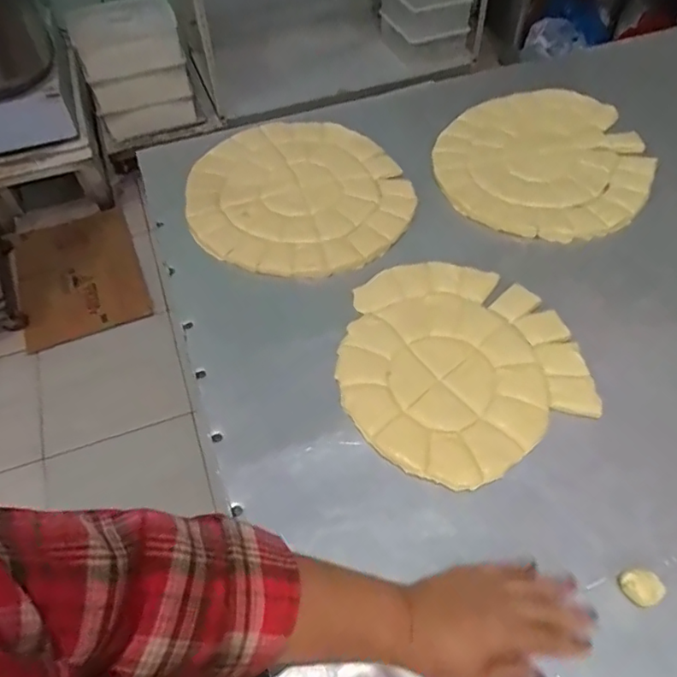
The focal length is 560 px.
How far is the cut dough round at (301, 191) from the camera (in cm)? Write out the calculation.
Edges: (185, 199), (417, 199)
Actual size ≈ 33.1 cm
Apparent size = 417 - 185 = 232 px
Depth = focal length · actual size / apparent size = 560 · 33.1 / 232 = 79.9 cm
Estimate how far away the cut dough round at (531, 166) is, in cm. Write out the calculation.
Edges: (432, 166), (657, 166)
Actual size ≈ 32.9 cm
Apparent size = 657 - 432 = 225 px
Depth = focal length · actual size / apparent size = 560 · 32.9 / 225 = 81.9 cm
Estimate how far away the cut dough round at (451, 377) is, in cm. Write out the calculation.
Edges: (335, 378), (592, 378)
Actual size ≈ 28.3 cm
Apparent size = 592 - 335 = 257 px
Depth = focal length · actual size / apparent size = 560 · 28.3 / 257 = 61.7 cm
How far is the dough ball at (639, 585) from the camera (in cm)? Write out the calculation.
Edges: (619, 588), (666, 588)
Actual size ≈ 3.9 cm
Apparent size = 666 - 619 = 47 px
Depth = focal length · actual size / apparent size = 560 · 3.9 / 47 = 46.5 cm
